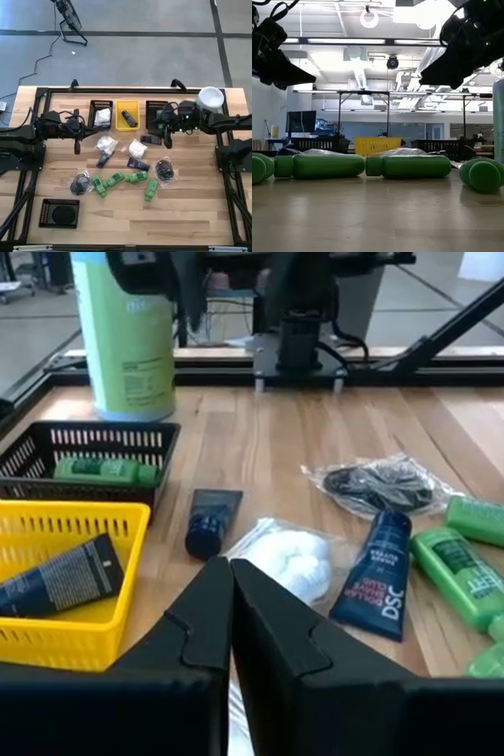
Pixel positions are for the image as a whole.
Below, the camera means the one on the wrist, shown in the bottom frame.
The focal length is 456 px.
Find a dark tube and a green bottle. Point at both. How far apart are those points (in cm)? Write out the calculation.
Dark tube: at (50, 581), depth ≈ 30.7 cm
Green bottle: at (102, 469), depth ≈ 43.0 cm
Gap in the image plane ≈ 8.7 cm
Depth gap = 43.0 - 30.7 = 12.3 cm
Total distance = √(gap in the image plane² + depth gap²) = √(8.7² + 12.3²) = 15.1 cm
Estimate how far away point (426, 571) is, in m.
0.322
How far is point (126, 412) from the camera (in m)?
0.553
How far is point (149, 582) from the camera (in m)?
0.338
